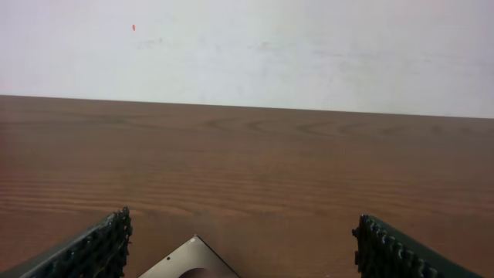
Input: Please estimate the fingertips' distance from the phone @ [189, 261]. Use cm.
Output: Approximately 18.7 cm.
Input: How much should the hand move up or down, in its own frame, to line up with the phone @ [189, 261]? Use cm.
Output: 14.7 cm down.
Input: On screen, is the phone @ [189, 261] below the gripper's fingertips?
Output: Yes.
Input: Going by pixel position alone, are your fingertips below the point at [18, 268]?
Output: No.
